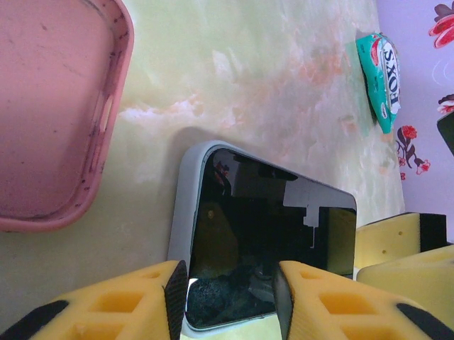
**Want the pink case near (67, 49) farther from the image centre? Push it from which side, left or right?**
Right

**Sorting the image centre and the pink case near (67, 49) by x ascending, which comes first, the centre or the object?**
The object

